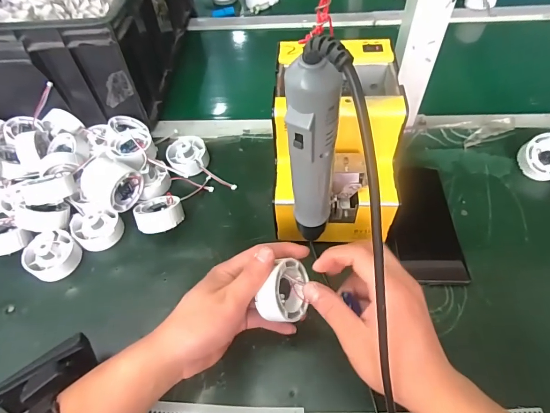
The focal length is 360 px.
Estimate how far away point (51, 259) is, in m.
0.396
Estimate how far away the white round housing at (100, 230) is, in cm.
43.2
